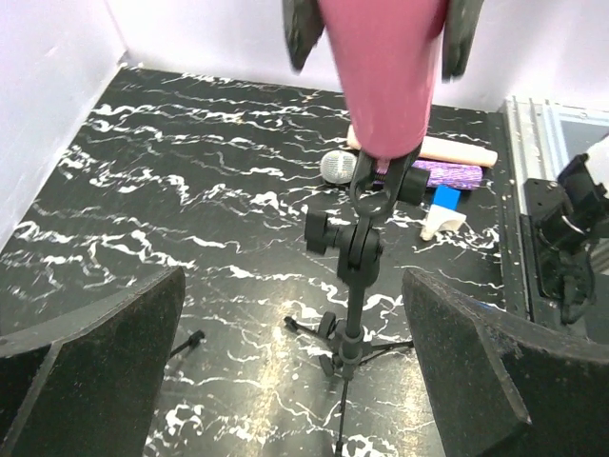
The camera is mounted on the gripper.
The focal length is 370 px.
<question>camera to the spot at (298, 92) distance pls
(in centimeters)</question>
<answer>69.1 cm</answer>
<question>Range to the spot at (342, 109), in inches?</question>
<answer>26.3 in</answer>
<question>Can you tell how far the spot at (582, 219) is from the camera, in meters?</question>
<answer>0.445 m</answer>
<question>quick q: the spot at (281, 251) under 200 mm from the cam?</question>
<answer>No</answer>
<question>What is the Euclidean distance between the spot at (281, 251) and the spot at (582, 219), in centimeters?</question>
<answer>38.0 cm</answer>
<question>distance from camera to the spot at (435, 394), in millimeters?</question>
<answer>115 mm</answer>
